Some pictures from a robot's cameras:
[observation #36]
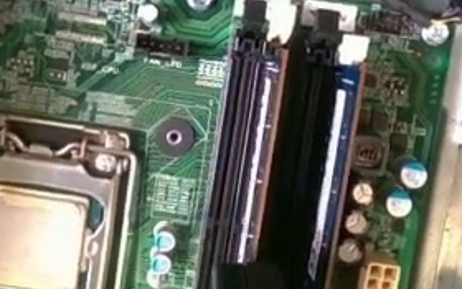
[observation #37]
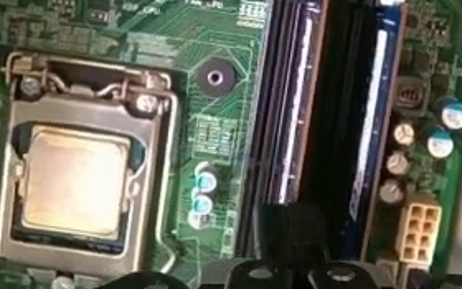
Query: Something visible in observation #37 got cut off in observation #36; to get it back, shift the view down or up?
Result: Down.
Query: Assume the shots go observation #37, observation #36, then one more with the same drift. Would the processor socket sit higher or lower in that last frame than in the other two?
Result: Lower.
